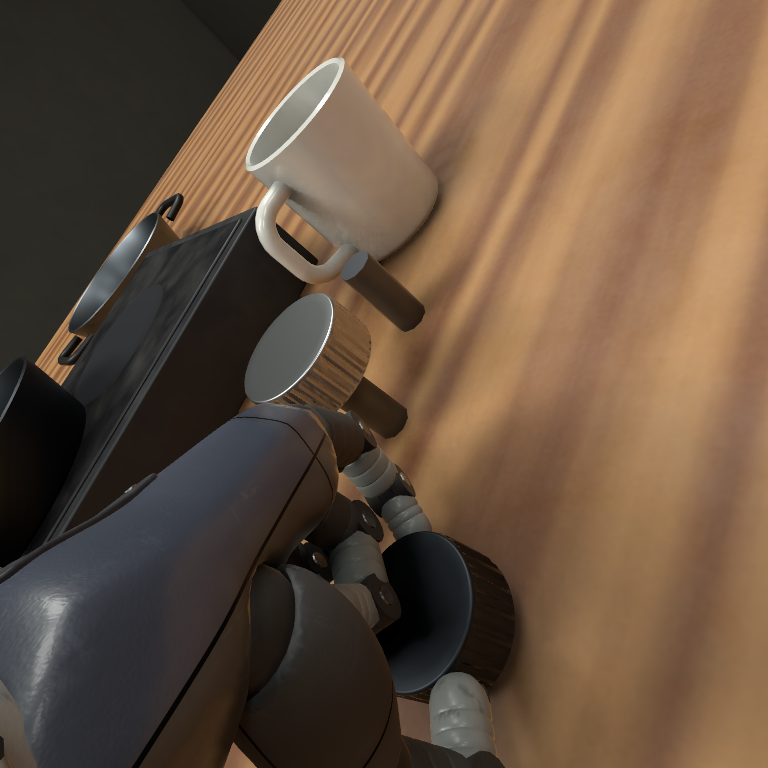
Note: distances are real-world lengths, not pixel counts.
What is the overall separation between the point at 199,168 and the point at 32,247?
573.2 cm

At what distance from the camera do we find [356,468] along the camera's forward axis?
0.187 meters

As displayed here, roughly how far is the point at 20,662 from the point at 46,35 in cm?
736.1

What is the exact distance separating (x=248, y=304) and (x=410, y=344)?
0.143 meters

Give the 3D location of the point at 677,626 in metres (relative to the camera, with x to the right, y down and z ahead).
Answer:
(0.076, 0.063, 0.143)

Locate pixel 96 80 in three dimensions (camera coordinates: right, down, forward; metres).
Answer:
(-3.057, -3.228, 5.885)

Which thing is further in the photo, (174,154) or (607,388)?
(174,154)

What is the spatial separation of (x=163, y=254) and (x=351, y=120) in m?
0.260

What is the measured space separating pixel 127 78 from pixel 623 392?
738.3 cm

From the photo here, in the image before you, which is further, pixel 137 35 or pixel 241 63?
pixel 137 35

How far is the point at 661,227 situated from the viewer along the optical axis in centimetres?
21.3

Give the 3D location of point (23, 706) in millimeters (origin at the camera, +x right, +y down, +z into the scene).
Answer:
(-40, 36, 61)

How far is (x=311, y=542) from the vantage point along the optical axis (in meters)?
0.172

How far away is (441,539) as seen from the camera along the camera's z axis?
0.571 feet

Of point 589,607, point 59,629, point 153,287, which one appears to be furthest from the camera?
point 153,287

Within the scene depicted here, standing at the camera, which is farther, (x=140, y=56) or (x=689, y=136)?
(x=140, y=56)

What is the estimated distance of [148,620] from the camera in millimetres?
73

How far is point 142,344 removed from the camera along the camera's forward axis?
379 millimetres

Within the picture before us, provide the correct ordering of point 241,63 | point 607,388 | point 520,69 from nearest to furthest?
point 607,388
point 520,69
point 241,63

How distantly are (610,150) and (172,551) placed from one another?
257 millimetres

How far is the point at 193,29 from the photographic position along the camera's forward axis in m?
6.542

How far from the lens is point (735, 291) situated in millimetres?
179

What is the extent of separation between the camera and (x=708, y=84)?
23.5 cm
